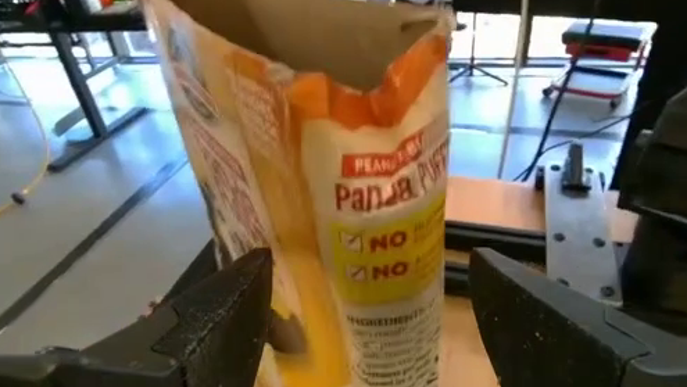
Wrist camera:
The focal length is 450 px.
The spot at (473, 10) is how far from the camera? Its depth is about 748 millimeters.
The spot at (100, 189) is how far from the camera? Its depth is about 2147 millimeters.
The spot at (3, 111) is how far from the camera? Its depth is about 3014 millimeters.
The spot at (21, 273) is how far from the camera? Its depth is about 1697 millimeters.
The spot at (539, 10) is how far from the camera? Its depth is about 700 millimeters.
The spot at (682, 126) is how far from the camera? Its depth is about 262 millimeters.
